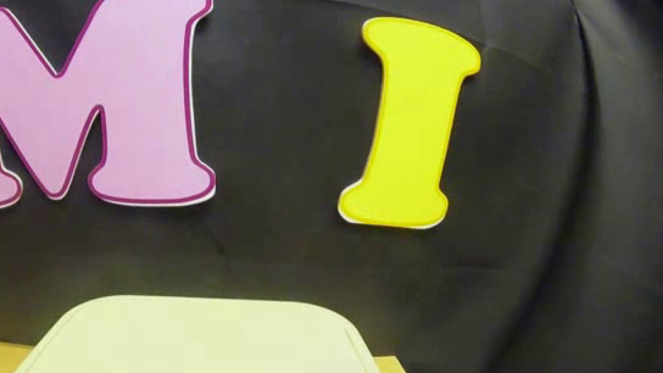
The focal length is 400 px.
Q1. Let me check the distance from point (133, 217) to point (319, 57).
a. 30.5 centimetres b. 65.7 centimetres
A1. a

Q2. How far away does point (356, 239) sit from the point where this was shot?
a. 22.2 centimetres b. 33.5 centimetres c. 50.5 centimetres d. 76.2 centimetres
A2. c

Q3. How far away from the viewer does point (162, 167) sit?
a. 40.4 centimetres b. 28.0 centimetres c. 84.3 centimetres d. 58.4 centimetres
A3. a

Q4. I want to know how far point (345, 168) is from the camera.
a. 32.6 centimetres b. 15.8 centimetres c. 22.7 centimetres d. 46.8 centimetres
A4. d

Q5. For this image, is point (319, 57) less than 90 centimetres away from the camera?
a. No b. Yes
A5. b

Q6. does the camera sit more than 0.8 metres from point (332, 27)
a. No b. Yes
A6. a

